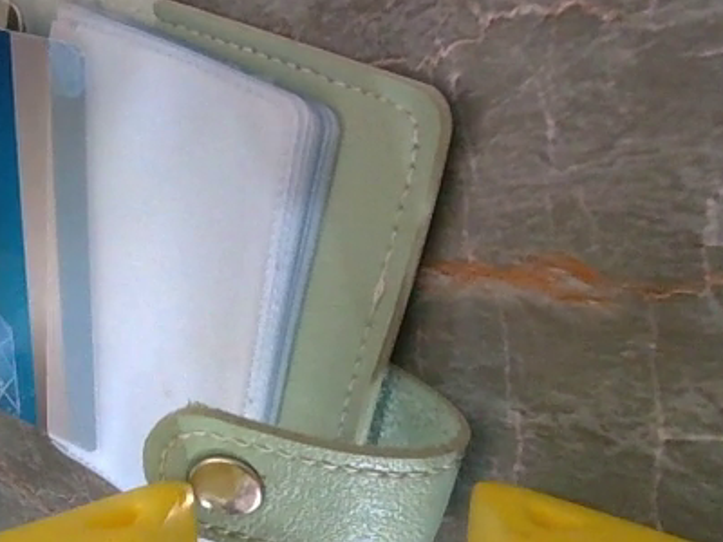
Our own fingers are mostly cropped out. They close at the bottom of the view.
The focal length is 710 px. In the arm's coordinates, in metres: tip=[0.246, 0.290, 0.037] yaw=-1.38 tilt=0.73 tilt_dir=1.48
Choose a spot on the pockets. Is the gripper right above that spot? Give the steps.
Pockets: pixel (179, 203)
Where the gripper would land: (333, 516)
Offset right in the image ~ -0.037 m
Offset up in the image ~ 0.037 m
Image right, in the arm's axes = (cos(yaw), sin(yaw)) = (cos(-1.38), sin(-1.38)) = (0.190, -0.982)
Image up, in the arm's axes = (-sin(yaw), cos(yaw)) = (0.982, 0.190)
Move = offset right * image right + offset up * image up = -0.037 * (0.190, -0.982) + 0.037 * (0.982, 0.190) = (0.029, 0.043) m
Target = tip + move = (0.246, 0.290) + (0.029, 0.043) = (0.275, 0.333) m
Length of the move = sqrt(0.029**2 + 0.043**2) = 0.052 m
Lined up (within 0.02 m)? 0.052 >= 0.02, so no
